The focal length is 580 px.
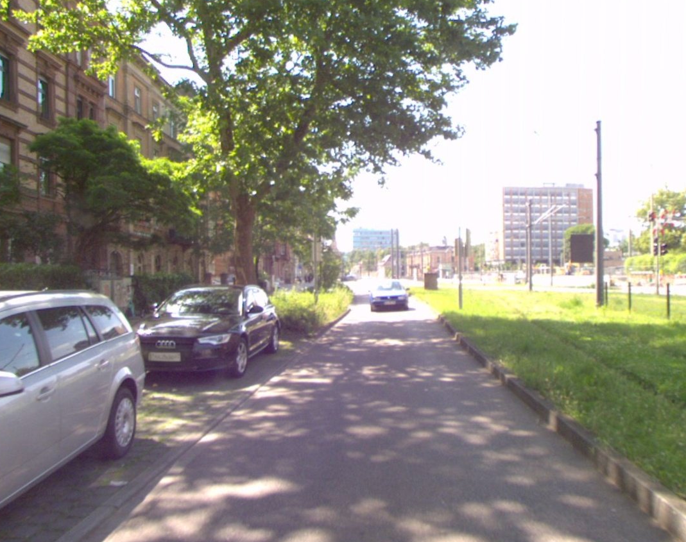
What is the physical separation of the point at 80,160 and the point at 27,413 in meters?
17.8

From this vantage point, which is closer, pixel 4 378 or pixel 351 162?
pixel 4 378

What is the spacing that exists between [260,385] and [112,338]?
4200mm

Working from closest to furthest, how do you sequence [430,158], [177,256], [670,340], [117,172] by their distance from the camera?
1. [670,340]
2. [430,158]
3. [117,172]
4. [177,256]

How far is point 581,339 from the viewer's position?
42.0 feet

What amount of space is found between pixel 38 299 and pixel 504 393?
44.8 ft

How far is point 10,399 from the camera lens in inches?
147

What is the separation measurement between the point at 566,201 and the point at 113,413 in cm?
4481

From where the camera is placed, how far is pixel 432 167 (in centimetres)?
1679

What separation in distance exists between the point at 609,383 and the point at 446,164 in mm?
10092

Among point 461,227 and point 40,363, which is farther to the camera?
point 461,227

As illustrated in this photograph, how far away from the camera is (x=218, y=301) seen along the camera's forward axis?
13.1 meters

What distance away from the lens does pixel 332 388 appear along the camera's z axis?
9.04m

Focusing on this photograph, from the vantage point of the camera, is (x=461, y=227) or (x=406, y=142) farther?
(x=461, y=227)

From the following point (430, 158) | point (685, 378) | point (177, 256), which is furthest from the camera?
point (177, 256)

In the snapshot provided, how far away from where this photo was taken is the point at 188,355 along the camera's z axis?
877 cm

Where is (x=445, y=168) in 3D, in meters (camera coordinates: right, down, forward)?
(3.03, -2.95, 16.74)

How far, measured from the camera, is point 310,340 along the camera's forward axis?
15.2 meters

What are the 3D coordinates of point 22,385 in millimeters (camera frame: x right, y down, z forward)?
(-2081, 755, 3946)

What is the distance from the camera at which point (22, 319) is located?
439 cm

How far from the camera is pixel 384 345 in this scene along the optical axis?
14073 mm

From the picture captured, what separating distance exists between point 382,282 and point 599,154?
10801 millimetres

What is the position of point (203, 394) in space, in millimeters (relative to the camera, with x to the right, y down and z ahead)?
(-2042, 1846, 8815)
